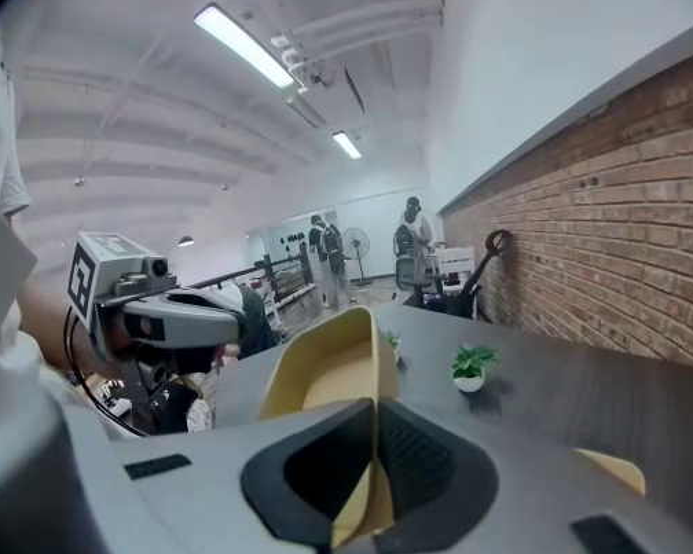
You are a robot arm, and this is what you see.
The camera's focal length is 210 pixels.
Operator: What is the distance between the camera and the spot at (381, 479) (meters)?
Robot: ~0.083 meters
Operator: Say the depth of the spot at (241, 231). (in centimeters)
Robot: ~541.1 centimeters
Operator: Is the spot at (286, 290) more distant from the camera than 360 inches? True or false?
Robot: false
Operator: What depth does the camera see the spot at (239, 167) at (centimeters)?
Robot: ~439.6 centimeters
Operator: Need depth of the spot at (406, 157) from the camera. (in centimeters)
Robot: ~452.3 centimeters
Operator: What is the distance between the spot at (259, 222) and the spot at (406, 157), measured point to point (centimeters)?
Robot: ~410.7 centimeters
